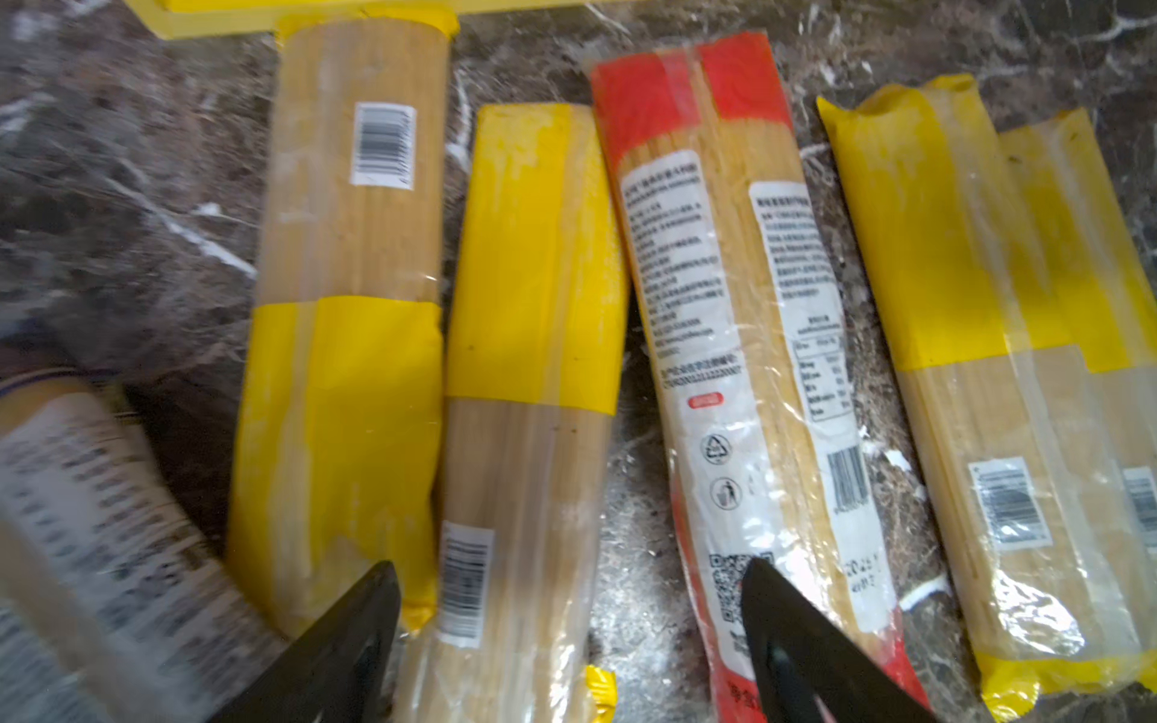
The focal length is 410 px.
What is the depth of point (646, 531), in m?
0.19
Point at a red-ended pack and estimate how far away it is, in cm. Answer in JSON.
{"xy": [737, 290], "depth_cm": 15.8}
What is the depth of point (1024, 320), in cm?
20.5
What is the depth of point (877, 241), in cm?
22.4
